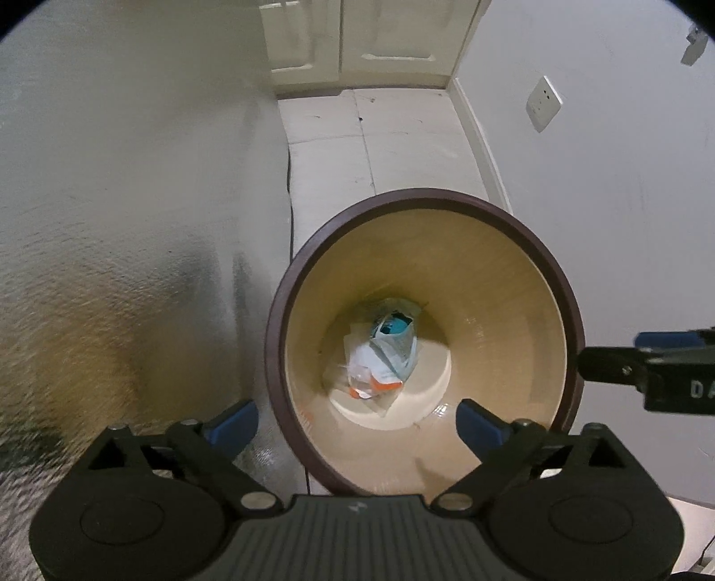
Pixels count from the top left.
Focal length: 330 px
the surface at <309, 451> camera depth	20 cm
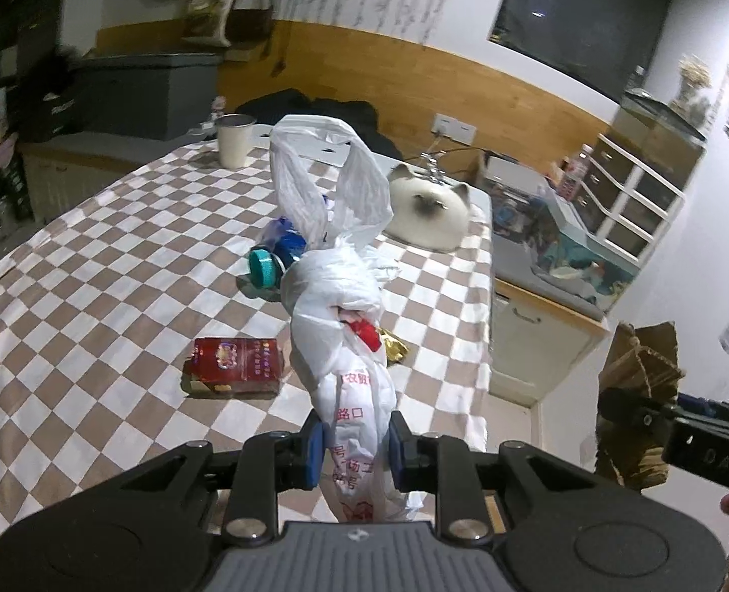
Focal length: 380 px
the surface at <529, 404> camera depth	139 cm
